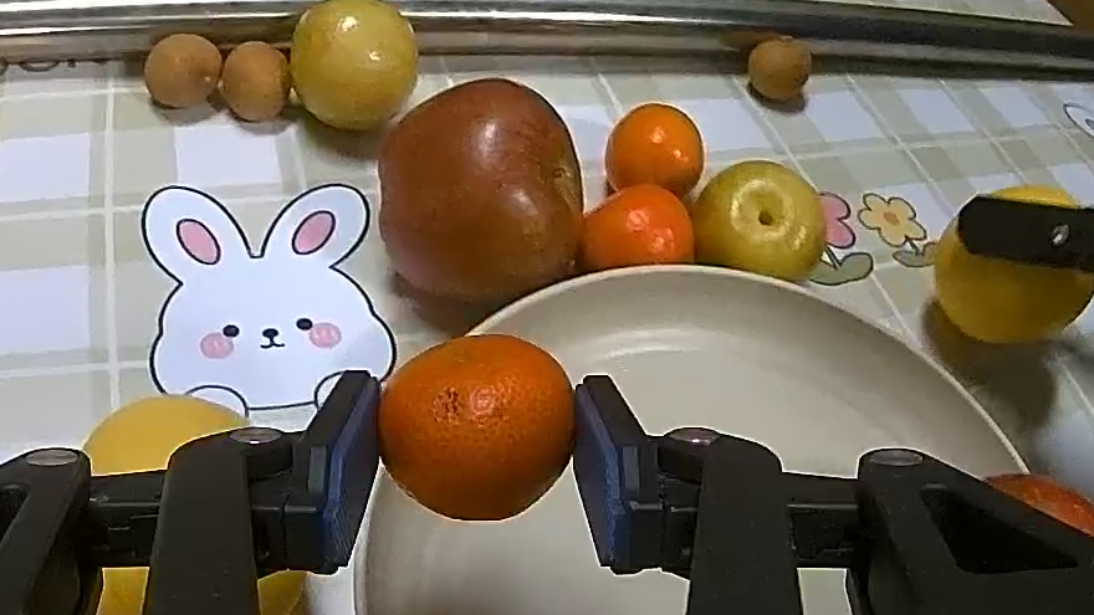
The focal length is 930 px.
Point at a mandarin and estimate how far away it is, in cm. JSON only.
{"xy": [478, 413], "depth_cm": 14.1}
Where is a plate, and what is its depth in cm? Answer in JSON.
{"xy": [699, 346], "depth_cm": 27.5}
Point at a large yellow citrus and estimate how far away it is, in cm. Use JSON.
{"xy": [139, 435], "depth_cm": 18.1}
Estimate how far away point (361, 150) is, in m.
0.332
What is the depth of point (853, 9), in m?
0.421
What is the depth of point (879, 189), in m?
0.368
